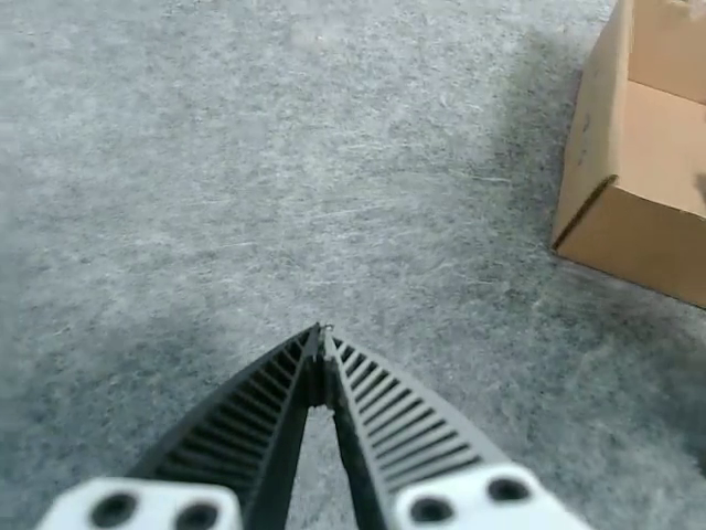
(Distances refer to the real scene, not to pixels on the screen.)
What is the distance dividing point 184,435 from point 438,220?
0.166 m

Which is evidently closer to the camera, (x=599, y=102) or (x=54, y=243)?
(x=54, y=243)

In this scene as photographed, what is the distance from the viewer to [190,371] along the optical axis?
18.2 cm

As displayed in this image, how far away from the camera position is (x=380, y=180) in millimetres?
241

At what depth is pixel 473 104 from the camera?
0.278m

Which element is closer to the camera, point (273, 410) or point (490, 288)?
point (273, 410)

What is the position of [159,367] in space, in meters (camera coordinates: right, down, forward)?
(-0.071, 0.037, 0.183)

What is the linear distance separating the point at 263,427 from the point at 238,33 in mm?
266

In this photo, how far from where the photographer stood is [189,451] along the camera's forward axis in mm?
86

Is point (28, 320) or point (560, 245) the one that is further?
point (560, 245)

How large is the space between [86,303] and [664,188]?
27.1cm

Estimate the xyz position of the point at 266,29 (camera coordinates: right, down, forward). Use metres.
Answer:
(-0.052, -0.142, 0.299)

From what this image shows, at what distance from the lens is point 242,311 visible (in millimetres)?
197

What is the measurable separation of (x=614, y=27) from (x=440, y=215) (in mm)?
134

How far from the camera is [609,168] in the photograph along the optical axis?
7.26 inches

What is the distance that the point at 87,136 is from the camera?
24.2 cm

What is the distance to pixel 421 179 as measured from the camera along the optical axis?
9.59 inches
